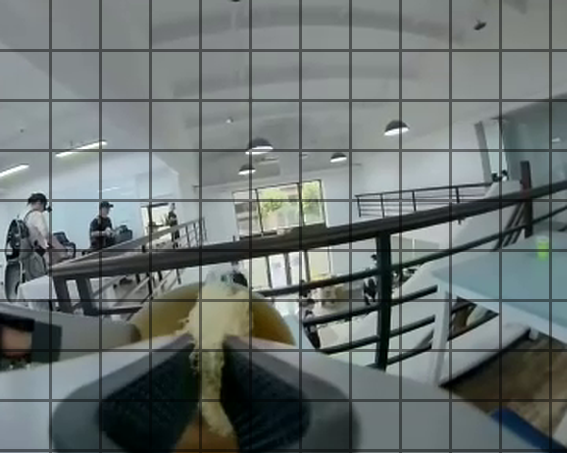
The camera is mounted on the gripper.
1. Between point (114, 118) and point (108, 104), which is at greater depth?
point (114, 118)
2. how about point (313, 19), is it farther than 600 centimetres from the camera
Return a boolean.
false
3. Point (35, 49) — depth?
59.2 centimetres
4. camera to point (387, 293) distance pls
111.4 centimetres
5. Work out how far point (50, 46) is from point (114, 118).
104.7 centimetres
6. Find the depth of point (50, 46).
65.9 centimetres
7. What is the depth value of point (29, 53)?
58.3 centimetres
